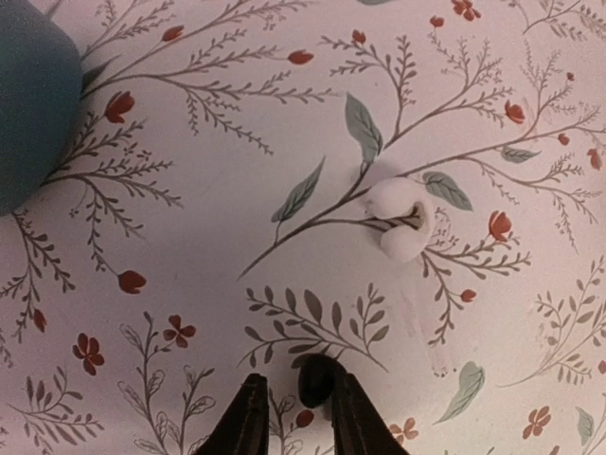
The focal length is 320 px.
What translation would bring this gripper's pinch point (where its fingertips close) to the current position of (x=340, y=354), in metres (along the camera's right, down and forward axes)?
(0.014, -0.006, 0.012)

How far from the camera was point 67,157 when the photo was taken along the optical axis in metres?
0.12

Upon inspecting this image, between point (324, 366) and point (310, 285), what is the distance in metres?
0.03

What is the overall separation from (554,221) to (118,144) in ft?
0.62

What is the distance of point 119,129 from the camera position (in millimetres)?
118

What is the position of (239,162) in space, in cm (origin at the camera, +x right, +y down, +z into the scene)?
(-2.2, -2.2, 11.5)

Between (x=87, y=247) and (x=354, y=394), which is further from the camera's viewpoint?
(x=87, y=247)

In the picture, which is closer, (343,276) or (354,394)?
(354,394)

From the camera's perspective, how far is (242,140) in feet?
0.38

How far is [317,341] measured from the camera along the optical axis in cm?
10.7

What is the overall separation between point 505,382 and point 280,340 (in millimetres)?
93

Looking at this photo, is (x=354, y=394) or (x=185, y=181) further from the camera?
(x=185, y=181)

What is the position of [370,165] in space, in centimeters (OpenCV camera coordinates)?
(2.6, -2.1, 11.4)

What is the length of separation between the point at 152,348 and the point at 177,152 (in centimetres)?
7.5

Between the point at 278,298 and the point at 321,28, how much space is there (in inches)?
4.37

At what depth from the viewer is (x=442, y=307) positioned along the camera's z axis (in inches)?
4.22

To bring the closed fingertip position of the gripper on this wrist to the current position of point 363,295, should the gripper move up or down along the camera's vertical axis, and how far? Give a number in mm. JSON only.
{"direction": "up", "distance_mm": 27}

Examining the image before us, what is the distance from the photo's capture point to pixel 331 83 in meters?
0.12

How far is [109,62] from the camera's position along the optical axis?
4.83 inches

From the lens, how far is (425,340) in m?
0.11

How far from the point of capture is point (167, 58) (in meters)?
0.12

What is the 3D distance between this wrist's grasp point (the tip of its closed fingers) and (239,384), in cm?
2.6

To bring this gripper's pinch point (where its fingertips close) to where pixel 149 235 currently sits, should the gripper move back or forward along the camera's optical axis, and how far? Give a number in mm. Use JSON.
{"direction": "forward", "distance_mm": 18}

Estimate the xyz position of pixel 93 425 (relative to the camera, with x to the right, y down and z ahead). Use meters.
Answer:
(-0.090, 0.088, 0.102)

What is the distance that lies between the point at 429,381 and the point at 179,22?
0.610ft
